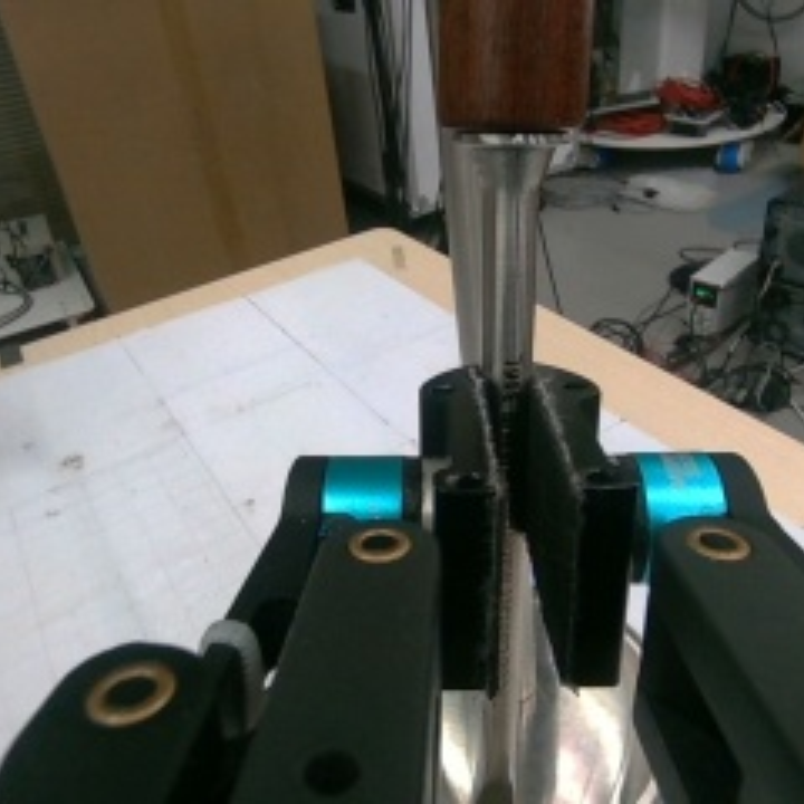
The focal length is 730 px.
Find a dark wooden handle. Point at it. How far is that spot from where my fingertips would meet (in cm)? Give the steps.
Where the fingertips would meet: at (486, 443), depth ≈ 11.2 cm
Dark wooden handle: at (507, 51), depth ≈ 8.8 cm
Ahead = object depth - fingertip depth = 8.8 - 11.2 = -2.4 cm
Right of the fingertips ≈ 0.1 cm
Down from the fingertips ≈ -4.9 cm
Total distance = √(ahead² + right² + down²) = √((-2.4)² + 0.1² + (-4.9)²) = 5.5 cm
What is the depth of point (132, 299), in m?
2.100
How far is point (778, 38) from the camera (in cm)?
306.0
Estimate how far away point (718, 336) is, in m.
1.801
